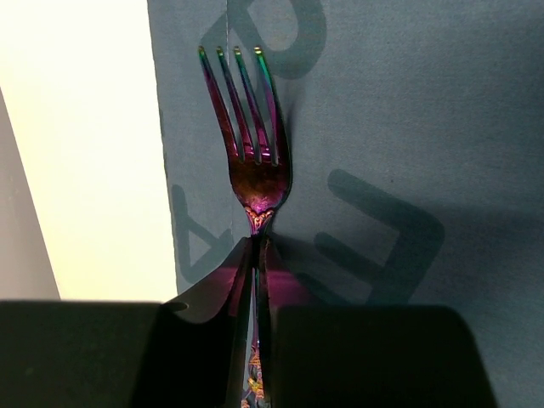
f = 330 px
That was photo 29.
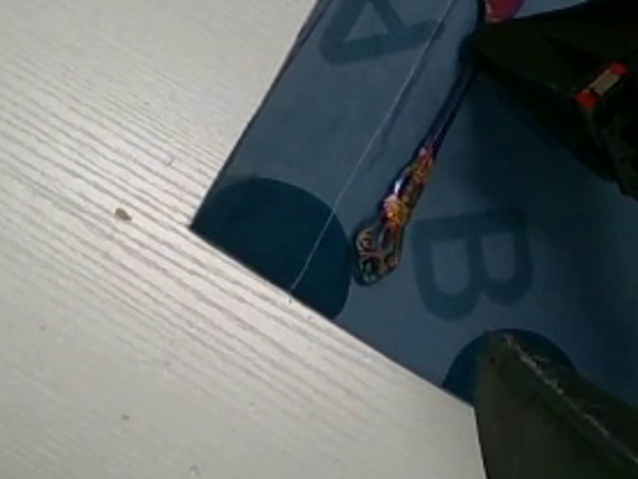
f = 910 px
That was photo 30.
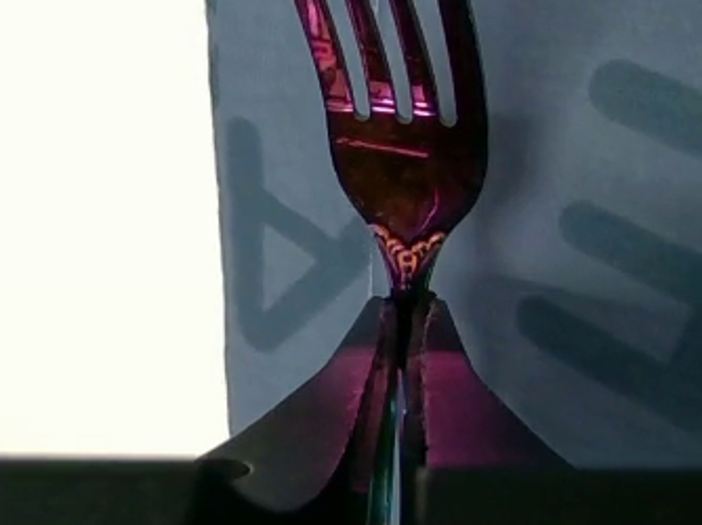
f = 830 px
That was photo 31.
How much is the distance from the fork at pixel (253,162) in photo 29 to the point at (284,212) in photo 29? The real-world distance between the fork at pixel (253,162) in photo 29 and the point at (284,212) in photo 29 is approximately 2.4 centimetres.
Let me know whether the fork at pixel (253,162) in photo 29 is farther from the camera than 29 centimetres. Nope.
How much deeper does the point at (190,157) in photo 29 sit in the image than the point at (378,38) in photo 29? Depth-wise, the point at (190,157) in photo 29 exceeds the point at (378,38) in photo 29 by 7.2 centimetres.
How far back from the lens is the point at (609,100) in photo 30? The estimated depth of the point at (609,100) in photo 30 from the camera is 33.1 centimetres.
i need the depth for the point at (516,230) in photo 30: The z-distance from the camera to the point at (516,230) in photo 30 is 41.5 centimetres.
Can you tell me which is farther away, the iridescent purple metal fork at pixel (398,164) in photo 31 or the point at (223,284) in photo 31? Of the iridescent purple metal fork at pixel (398,164) in photo 31 and the point at (223,284) in photo 31, the one farther from the camera is the point at (223,284) in photo 31.
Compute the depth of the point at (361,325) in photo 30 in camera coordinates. The distance from the camera to the point at (361,325) in photo 30 comes out to 38.5 centimetres.
